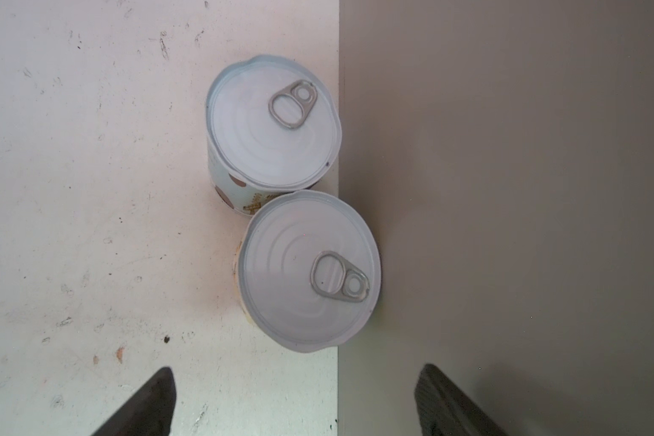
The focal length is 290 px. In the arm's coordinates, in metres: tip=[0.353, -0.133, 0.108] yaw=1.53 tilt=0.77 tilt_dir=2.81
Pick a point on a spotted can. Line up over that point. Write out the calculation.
Spotted can: at (271, 133)
Where the gripper would land: (250, 347)
Error right in the picture ≈ -0.001 m
Error up in the picture ≈ 0.108 m
Picture right, in the arm's axes = (cos(yaw), sin(yaw)) = (cos(1.53), sin(1.53)) = (0.041, 0.999)
Picture up, in the arm's axes = (-sin(yaw), cos(yaw)) = (-0.999, 0.041)
Move = error right · picture right + error up · picture up = -0.001 · (0.041, 0.999) + 0.108 · (-0.999, 0.041) = (-0.108, 0.003) m
Goal = tip + move = (0.353, -0.133) + (-0.108, 0.003) = (0.245, -0.130) m
Distance to move = √((-0.108)² + 0.003²) = 0.108 m
Lined up to begin with (within 0.02 m)? 0.108 ≥ 0.02, so no
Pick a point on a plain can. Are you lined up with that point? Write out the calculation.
Plain can: at (309, 270)
Where the gripper would land: (250, 347)
Error right in the picture ≈ 0.020 m
Error up in the picture ≈ 0.041 m
Picture right, in the arm's axes = (cos(yaw), sin(yaw)) = (cos(1.53), sin(1.53)) = (0.041, 0.999)
Picture up, in the arm's axes = (-sin(yaw), cos(yaw)) = (-0.999, 0.041)
Move = error right · picture right + error up · picture up = 0.020 · (0.041, 0.999) + 0.041 · (-0.999, 0.041) = (-0.040, 0.022) m
Goal = tip + move = (0.353, -0.133) + (-0.040, 0.022) = (0.313, -0.111) m
Distance to move = √((-0.040)² + 0.022²) = 0.046 m
Lined up (within 0.02 m)? 0.046 ≥ 0.02, so no
